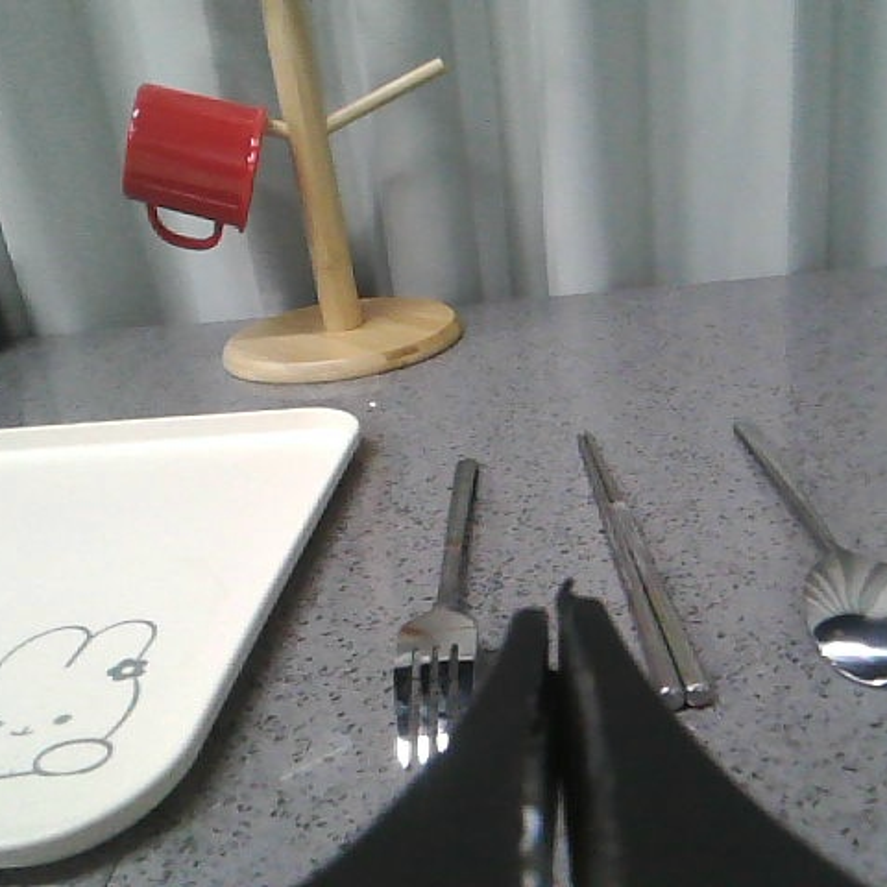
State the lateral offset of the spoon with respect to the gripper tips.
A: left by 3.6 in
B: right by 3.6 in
B
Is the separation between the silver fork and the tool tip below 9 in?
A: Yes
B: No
A
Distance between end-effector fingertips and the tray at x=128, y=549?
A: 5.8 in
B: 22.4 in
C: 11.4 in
C
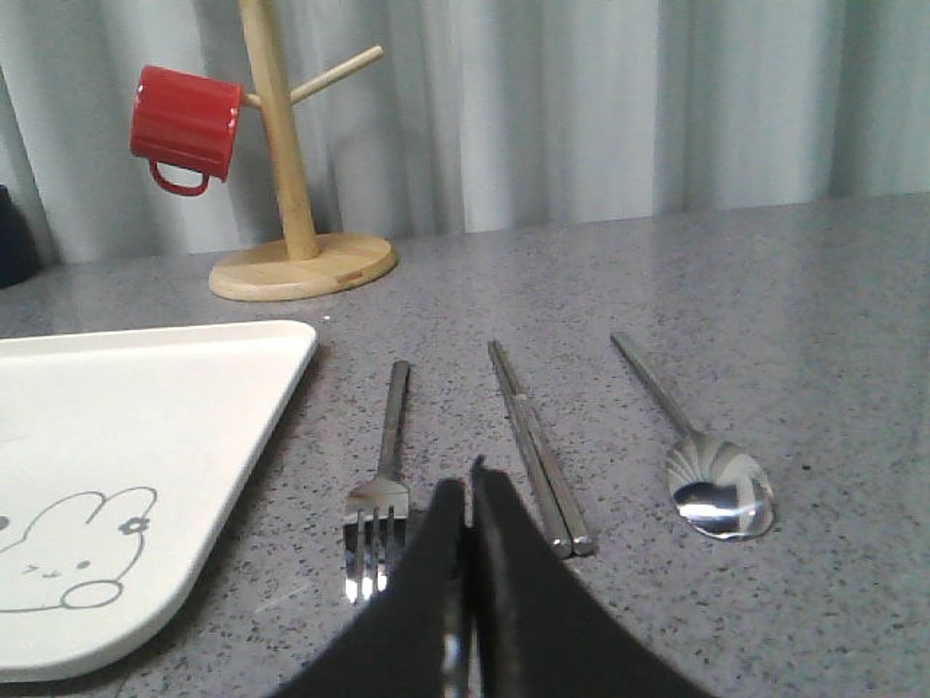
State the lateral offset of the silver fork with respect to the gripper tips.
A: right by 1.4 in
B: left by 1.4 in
B
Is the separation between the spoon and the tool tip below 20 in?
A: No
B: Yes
B
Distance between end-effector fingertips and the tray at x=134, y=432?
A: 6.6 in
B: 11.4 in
B
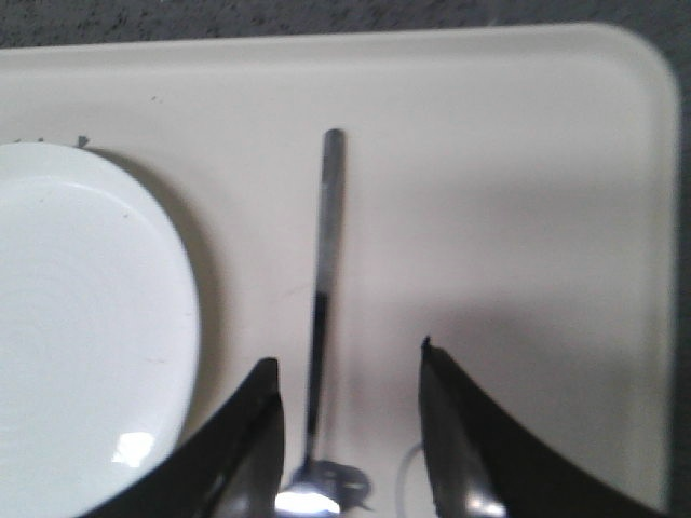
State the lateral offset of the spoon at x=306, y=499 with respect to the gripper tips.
Left by 0.7 in.
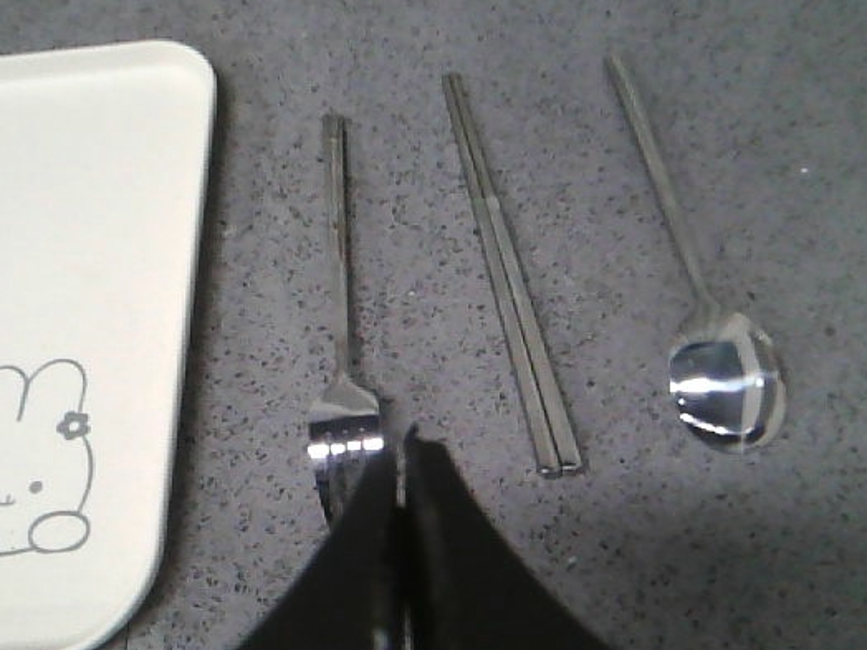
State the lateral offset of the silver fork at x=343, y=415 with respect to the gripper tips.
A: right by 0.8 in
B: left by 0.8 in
B
